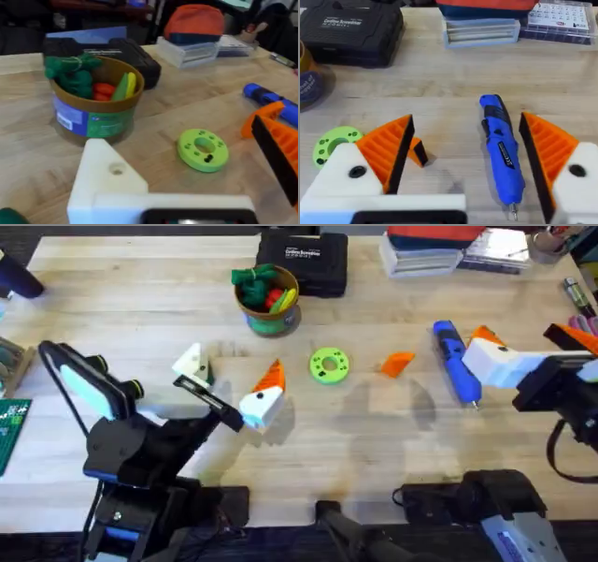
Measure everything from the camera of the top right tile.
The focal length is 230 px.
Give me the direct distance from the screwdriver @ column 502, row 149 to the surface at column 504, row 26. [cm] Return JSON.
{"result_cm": 31}
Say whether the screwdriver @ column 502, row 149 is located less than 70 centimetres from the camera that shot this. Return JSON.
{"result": true}
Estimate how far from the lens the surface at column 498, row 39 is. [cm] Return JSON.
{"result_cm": 56}
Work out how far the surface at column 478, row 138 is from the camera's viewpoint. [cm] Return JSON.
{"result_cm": 43}
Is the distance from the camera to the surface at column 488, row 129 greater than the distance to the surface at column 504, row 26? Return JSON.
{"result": false}
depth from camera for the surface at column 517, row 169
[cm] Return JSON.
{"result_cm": 36}
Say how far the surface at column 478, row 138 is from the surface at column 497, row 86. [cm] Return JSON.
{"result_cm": 13}
